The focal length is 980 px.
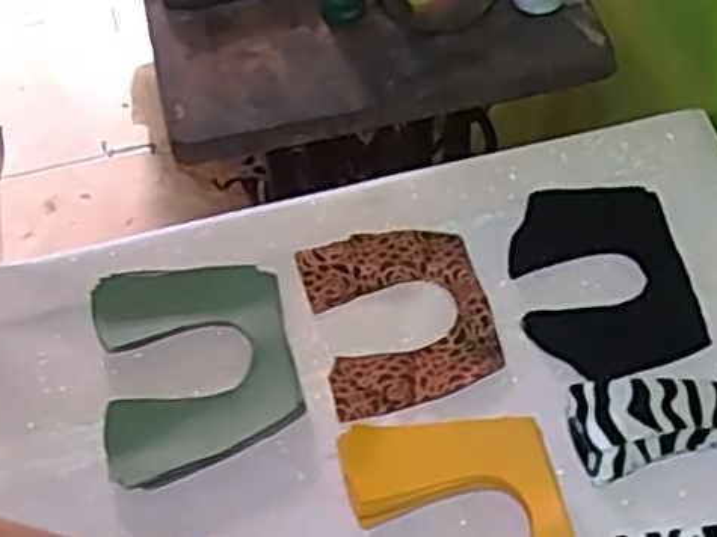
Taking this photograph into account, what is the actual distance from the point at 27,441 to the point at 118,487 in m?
0.077

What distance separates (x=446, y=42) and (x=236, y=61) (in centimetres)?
18.8

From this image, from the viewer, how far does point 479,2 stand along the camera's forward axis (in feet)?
2.853

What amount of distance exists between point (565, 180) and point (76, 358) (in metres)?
0.383

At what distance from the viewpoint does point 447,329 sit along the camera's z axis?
68.8 cm

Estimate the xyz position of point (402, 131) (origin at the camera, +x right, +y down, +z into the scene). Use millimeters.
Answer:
(53, -166, 1189)

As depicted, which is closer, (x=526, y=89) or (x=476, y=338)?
(x=476, y=338)

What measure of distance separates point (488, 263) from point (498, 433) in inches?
5.79

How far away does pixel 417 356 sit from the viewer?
0.681 m

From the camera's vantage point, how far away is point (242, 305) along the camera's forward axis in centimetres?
70.6

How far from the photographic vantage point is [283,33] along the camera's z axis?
34.58 inches

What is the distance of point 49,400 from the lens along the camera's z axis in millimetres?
683

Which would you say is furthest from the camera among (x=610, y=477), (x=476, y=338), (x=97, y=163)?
(x=97, y=163)

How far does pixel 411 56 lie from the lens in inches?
33.76

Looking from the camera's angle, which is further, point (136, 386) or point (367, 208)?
point (367, 208)

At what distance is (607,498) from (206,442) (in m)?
0.260

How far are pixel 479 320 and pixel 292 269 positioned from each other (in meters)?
0.143

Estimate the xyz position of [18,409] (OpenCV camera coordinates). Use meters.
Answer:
(-0.237, 0.098, 0.683)

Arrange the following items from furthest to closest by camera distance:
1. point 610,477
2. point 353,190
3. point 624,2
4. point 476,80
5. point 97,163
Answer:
point 97,163
point 624,2
point 476,80
point 353,190
point 610,477

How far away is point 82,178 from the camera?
5.891 feet

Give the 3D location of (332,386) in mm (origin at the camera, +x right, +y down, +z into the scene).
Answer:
(-18, 81, 673)

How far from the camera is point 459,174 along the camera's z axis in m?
0.760

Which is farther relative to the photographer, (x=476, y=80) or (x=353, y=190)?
(x=476, y=80)
